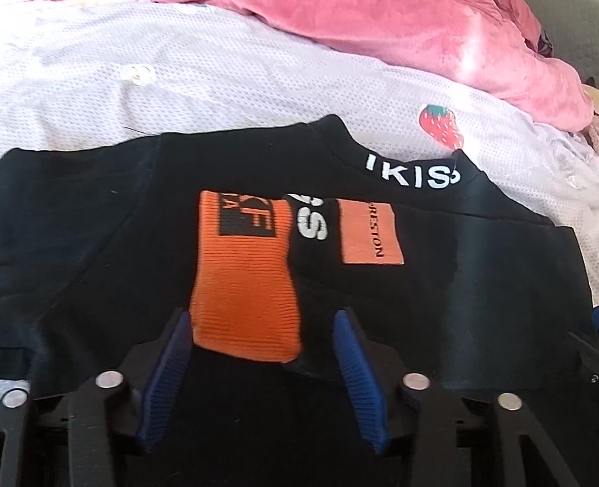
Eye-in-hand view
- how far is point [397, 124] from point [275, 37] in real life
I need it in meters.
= 0.200
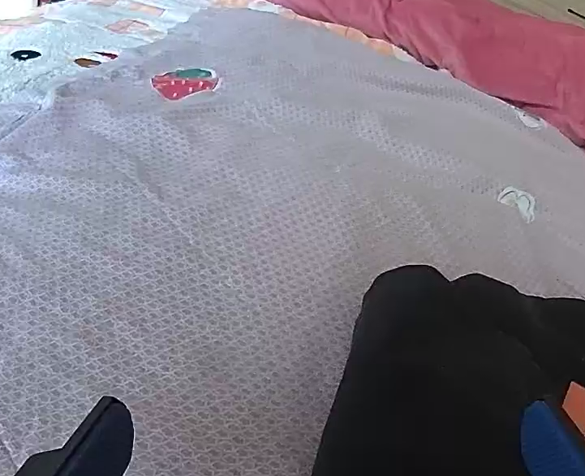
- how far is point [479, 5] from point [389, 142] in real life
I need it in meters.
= 0.479
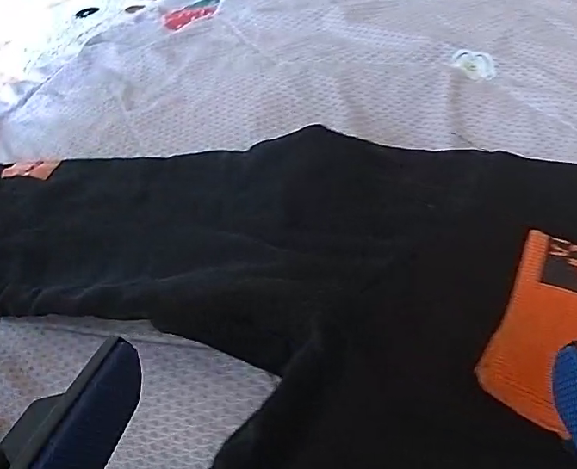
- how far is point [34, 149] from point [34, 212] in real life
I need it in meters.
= 0.095
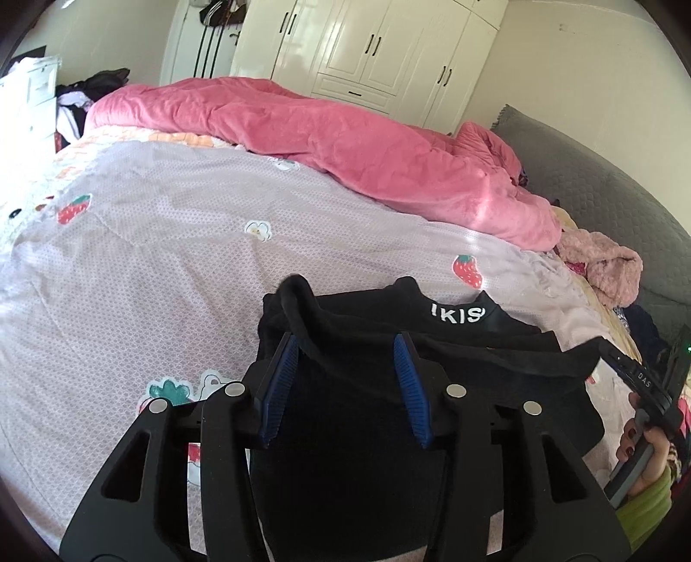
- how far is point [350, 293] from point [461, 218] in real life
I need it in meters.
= 0.332
